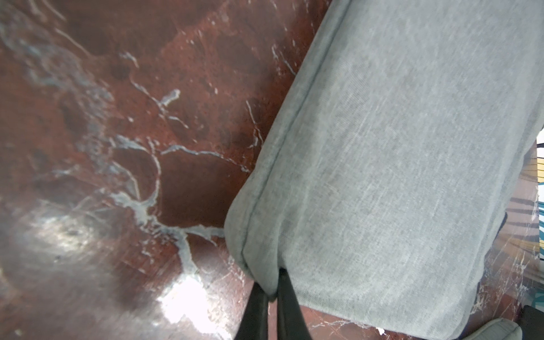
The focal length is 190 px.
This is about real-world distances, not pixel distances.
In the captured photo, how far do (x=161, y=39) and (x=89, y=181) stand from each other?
6.1 centimetres

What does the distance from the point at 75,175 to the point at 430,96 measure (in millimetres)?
161

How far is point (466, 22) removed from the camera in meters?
0.100

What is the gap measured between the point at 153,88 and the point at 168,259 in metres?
0.073

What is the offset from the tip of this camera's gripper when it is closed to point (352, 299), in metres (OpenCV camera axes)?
(0.046, 0.019, 0.013)

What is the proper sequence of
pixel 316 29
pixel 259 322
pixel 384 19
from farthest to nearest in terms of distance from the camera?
1. pixel 316 29
2. pixel 384 19
3. pixel 259 322

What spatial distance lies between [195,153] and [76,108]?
0.143 feet

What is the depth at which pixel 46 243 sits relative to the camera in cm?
7.2

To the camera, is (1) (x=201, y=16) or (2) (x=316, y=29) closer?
(1) (x=201, y=16)

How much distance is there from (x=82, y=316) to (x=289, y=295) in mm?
88

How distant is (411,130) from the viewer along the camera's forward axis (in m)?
0.094

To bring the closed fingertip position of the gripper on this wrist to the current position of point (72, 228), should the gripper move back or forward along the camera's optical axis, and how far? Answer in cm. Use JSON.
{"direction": "back", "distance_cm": 2.1}

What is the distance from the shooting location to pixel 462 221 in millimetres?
131

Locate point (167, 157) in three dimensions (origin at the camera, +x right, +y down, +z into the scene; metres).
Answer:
(-0.047, -0.005, 0.085)

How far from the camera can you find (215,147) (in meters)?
0.094

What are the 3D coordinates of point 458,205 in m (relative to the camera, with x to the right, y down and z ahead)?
(0.122, 0.022, 0.124)

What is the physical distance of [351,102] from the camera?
8.8 cm

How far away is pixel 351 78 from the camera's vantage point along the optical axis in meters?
0.086

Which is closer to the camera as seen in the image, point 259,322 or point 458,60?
point 259,322

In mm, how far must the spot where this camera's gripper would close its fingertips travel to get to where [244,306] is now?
37

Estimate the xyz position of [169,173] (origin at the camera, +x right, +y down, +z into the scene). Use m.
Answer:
(-0.046, 0.002, 0.087)

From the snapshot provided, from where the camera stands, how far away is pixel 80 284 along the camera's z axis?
0.078 m

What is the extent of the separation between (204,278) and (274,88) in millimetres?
102

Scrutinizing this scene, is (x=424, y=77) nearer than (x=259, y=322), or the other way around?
(x=259, y=322)

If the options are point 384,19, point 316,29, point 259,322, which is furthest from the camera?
point 316,29

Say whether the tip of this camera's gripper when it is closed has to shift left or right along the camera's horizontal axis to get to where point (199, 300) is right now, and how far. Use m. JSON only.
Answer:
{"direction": "left", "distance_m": 0.039}

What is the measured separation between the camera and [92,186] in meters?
0.075
